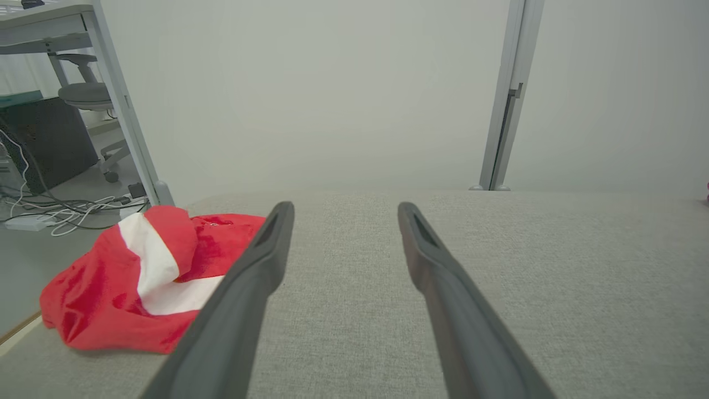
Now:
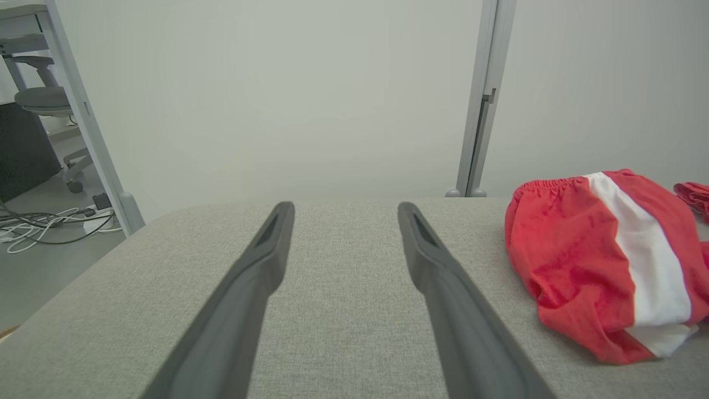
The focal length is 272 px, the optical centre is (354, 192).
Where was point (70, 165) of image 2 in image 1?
[106, 157]
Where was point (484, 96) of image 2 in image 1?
[510, 91]
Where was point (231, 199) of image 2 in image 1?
[257, 190]
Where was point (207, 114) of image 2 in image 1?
[237, 108]
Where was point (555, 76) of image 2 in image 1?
[584, 70]
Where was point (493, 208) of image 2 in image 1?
[517, 200]
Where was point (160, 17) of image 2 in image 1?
[196, 15]
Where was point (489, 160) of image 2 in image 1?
[514, 156]
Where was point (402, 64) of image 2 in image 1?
[427, 58]
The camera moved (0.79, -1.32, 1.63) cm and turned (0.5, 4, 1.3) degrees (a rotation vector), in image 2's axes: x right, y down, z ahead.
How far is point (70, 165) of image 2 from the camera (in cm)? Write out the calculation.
Same point in image 1: (106, 157)
Lens distortion: too large to triangulate
Depth ≈ 153.1 cm
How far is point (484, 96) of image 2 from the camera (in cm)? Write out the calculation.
Same point in image 1: (510, 91)
Lens distortion: small
With the camera's turn undone = (510, 91) rotated by (-0.5, -4, -1.3) degrees = (483, 94)
Shift in y = 94 − 96 = -2 px, too small to triangulate
Depth ≈ 65.0 cm
